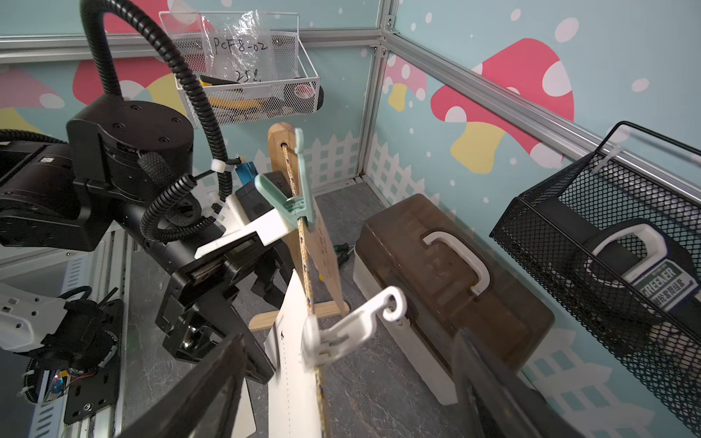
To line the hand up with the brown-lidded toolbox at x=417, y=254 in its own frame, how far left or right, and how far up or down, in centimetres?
Right: 12.8 cm; down: 17.4 cm
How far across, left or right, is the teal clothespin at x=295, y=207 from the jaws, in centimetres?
Left: 3.7 cm
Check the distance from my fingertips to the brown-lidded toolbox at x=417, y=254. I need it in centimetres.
37.3 cm
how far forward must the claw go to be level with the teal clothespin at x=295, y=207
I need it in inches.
3.9 in
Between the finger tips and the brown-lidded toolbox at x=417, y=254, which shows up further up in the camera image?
The brown-lidded toolbox at x=417, y=254
